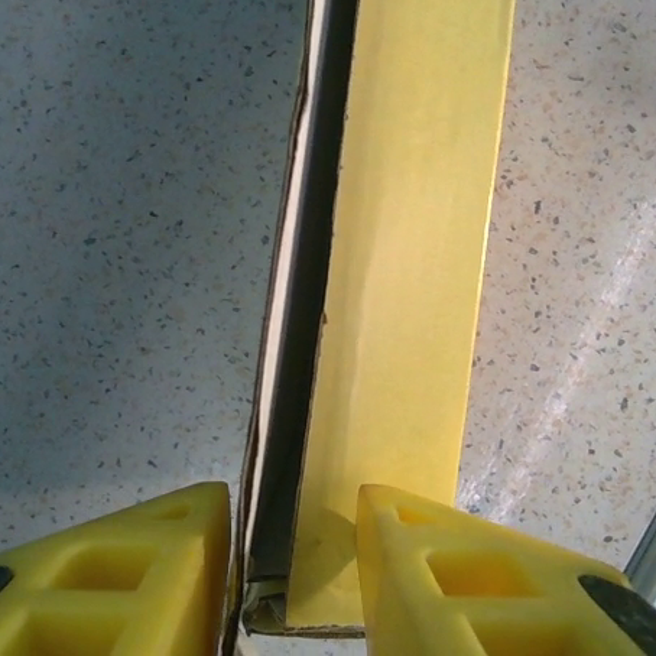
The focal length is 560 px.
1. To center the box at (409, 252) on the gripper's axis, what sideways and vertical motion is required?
right: 1.9 cm; up: 3.9 cm
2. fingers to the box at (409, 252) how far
roughly 4.7 cm
